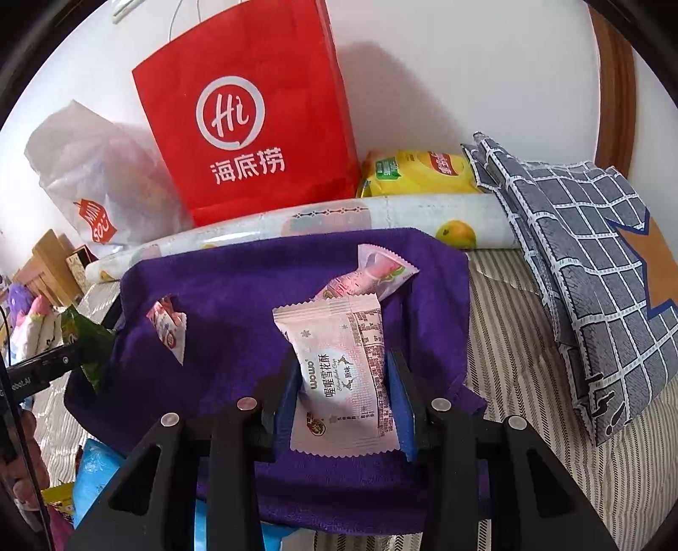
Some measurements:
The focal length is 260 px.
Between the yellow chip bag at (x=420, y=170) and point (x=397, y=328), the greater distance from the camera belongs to the yellow chip bag at (x=420, y=170).
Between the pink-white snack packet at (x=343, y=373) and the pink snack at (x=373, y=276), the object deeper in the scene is the pink snack.
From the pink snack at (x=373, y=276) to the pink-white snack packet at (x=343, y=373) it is 0.09 meters.
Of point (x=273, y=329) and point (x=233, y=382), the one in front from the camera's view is point (x=233, y=382).
